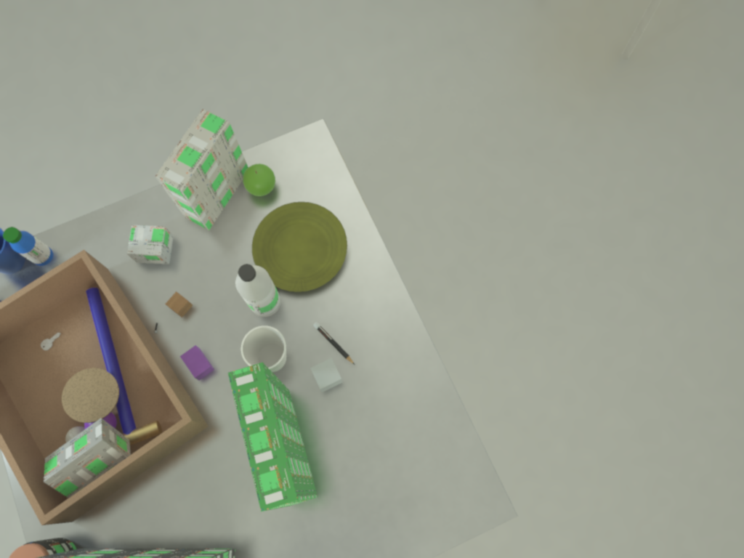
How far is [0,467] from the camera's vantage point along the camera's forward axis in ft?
6.632

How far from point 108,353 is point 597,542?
1.451 meters

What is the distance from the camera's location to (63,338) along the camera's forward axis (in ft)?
4.476

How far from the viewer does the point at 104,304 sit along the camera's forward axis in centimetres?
138.5

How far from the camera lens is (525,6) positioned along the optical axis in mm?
2484

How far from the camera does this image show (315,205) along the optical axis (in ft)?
4.668

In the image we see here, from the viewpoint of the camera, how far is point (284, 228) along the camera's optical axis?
1.427m

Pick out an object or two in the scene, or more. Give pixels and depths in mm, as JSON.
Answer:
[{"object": "bottle", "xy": [258, 290], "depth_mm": 1231}, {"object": "pencil", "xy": [333, 342], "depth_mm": 1347}]

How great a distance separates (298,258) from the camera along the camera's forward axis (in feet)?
4.616

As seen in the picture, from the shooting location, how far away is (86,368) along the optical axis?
134.5 cm

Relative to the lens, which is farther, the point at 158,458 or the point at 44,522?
the point at 158,458

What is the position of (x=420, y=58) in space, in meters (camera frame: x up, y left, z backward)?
(0.794, -0.174, -2.424)

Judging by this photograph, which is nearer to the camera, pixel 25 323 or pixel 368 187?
pixel 25 323

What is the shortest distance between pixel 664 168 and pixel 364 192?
1.021m

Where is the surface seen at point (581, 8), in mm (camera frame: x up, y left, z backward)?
(997, -772, -2478)

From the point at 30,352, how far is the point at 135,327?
263 millimetres

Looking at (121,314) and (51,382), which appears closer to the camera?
(121,314)

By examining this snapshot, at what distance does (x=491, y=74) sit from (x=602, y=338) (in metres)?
1.005
